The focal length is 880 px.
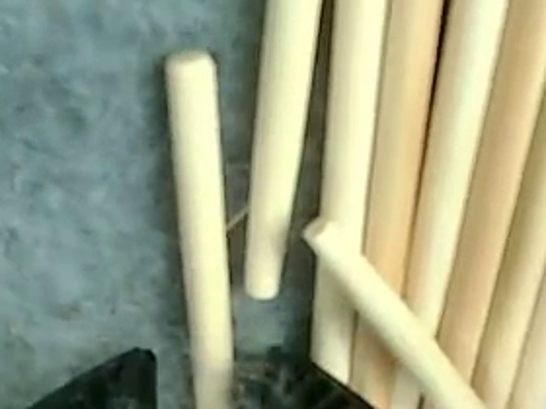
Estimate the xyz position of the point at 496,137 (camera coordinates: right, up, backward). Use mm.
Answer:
(25, 8, -102)

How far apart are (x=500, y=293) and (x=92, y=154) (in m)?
0.054

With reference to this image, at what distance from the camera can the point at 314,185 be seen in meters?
0.109

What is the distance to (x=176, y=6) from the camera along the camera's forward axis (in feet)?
0.321

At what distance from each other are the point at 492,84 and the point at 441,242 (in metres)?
0.020

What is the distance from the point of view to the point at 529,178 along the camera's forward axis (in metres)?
0.105

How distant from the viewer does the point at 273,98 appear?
10.0cm

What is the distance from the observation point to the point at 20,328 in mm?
119

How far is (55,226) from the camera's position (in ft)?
0.365

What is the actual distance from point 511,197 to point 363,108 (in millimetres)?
21

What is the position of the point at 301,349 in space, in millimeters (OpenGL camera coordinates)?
(4, -20, -121)

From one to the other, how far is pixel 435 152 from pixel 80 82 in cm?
4.2

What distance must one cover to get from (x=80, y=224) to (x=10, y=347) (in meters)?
0.023

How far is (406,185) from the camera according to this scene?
4.18 inches

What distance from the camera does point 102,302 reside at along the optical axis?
0.384 ft

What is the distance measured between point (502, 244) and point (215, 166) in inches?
1.42

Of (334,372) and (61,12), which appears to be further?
(334,372)

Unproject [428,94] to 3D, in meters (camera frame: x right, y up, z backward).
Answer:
(0.018, 0.013, -0.102)

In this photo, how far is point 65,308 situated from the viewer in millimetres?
117
